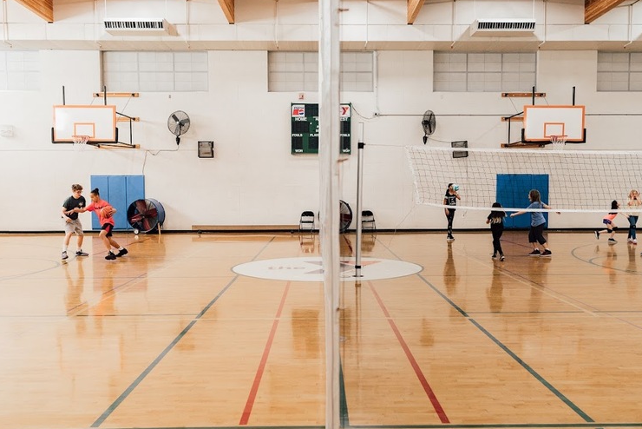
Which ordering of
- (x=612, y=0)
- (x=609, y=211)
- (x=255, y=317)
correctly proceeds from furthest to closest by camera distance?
(x=612, y=0) > (x=609, y=211) > (x=255, y=317)

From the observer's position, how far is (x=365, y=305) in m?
6.42

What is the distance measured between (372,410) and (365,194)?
531 inches

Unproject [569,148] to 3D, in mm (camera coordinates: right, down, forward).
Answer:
(7867, -2068, 16820)

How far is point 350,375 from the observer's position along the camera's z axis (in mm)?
4046

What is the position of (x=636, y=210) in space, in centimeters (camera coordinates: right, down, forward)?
(548, -7, 919)

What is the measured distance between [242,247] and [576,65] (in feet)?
38.6

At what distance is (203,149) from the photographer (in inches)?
656

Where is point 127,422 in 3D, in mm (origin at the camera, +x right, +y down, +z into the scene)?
(-1156, 1240, 3192)

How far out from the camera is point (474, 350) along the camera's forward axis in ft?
15.0

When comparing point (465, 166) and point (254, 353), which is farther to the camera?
point (465, 166)

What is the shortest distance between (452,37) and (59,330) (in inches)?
547

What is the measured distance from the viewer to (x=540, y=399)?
349cm

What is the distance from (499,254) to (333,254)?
985 cm

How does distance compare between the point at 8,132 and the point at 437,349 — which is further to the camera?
the point at 8,132

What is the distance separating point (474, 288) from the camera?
24.3 feet

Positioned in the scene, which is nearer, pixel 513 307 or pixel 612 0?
pixel 513 307

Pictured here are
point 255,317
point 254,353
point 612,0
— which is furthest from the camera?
point 612,0

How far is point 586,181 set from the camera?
1674cm

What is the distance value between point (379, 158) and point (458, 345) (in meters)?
12.2

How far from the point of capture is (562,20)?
624 inches

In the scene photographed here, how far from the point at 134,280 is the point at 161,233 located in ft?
28.4

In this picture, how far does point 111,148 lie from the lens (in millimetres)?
16607
